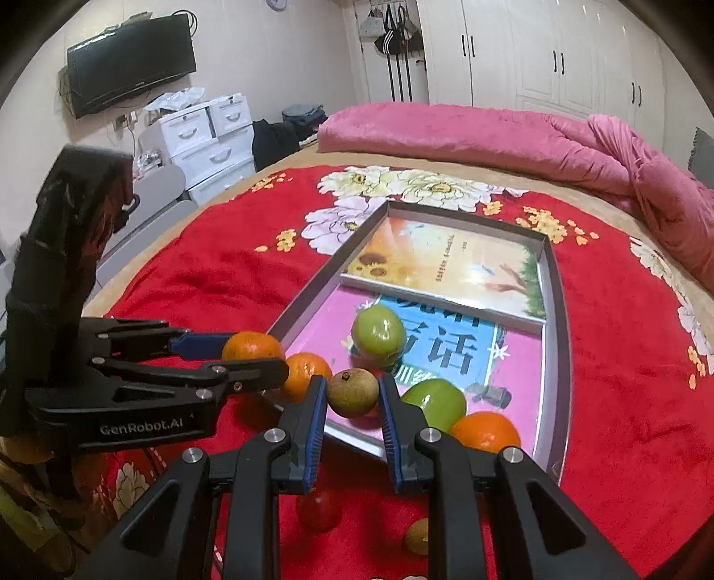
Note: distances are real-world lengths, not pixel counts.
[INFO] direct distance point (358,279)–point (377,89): 342.8 centimeters
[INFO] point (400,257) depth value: 29.1 centimeters
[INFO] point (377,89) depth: 245.2 centimeters
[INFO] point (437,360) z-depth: 20.6 centimeters
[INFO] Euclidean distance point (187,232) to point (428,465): 50.3 centimeters
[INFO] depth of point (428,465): 6.9 centimeters
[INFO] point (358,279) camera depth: 26.6 centimeters
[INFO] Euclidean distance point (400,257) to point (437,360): 13.0 centimeters
